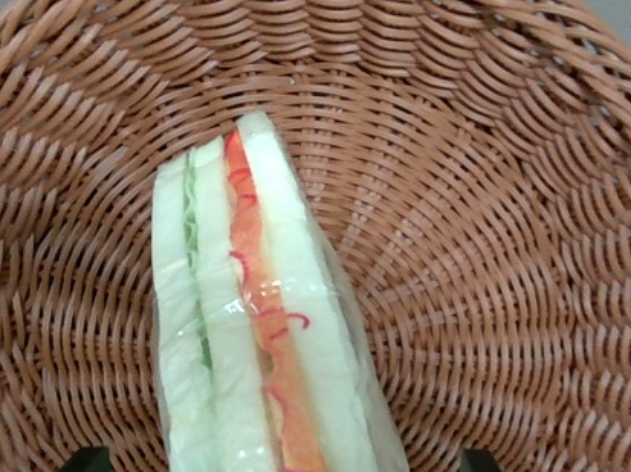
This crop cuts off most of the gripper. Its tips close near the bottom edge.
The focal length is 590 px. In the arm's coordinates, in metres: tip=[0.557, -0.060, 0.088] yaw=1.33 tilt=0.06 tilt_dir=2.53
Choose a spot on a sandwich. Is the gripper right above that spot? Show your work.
Sandwich: at (262, 384)
Spot straight below the gripper: (290, 458)
Gap right in the image ≈ -0.005 m
Gap up in the image ≈ 0.026 m
Image right, in the arm's axes = (cos(yaw), sin(yaw)) = (cos(1.33), sin(1.33)) = (0.238, 0.971)
Image up, in the arm's axes = (-sin(yaw), cos(yaw)) = (-0.971, 0.238)
Move = gap right × image right + gap up × image up = -0.005 × (0.238, 0.971) + 0.026 × (-0.971, 0.238) = (-0.026, 0.001) m
New position = tip + move = (0.557, -0.060) + (-0.026, 0.001) = (0.531, -0.059) m
Distance to move = √((-0.026)² + 0.001²) = 0.026 m
Lined up (within 0.02 m)? 0.026 ≥ 0.02, so no
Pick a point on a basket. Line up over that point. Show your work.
Basket: at (529, 200)
Spot straight below the gripper: (290, 458)
Gap right in the image ≈ 0.091 m
Gap up in the image ≈ 0.070 m
Image right, in the arm's axes = (cos(yaw), sin(yaw)) = (cos(1.33), sin(1.33)) = (0.238, 0.971)
Image up, in the arm's axes = (-sin(yaw), cos(yaw)) = (-0.971, 0.238)
Move = gap right × image right + gap up × image up = 0.091 × (0.238, 0.971) + 0.070 × (-0.971, 0.238) = (-0.046, 0.105) m
New position = tip + move = (0.557, -0.060) + (-0.046, 0.105) = (0.511, 0.045) m
Distance to move = √((-0.046)² + 0.105²) = 0.115 m
Already lined up (within 0.02 m)? 0.115 ≥ 0.02, so no
